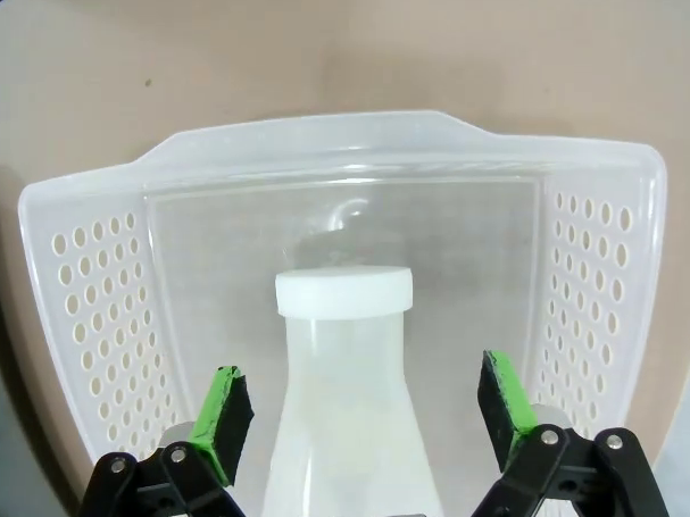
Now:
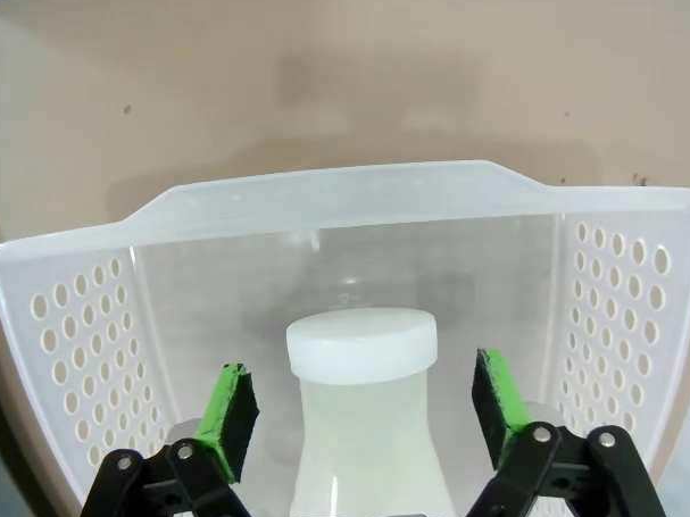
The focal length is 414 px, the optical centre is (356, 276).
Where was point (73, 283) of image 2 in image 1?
[91, 228]
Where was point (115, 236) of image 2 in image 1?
[128, 177]
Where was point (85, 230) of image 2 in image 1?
[104, 172]
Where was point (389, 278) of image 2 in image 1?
[376, 239]
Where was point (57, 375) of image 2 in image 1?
[69, 308]
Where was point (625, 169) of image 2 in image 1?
hidden
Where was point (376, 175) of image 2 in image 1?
[341, 124]
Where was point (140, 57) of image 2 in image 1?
[160, 38]
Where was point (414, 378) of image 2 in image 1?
[387, 321]
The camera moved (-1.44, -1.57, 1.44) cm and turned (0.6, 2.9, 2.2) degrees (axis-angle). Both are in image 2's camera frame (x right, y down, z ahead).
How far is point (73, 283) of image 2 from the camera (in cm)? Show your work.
Match in image 1: (91, 228)
Lens distortion: too large to triangulate
Depth ~ 12.6 cm
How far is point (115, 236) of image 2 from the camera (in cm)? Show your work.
Match in image 1: (128, 177)
Lens distortion: too large to triangulate
Depth ~ 8.9 cm
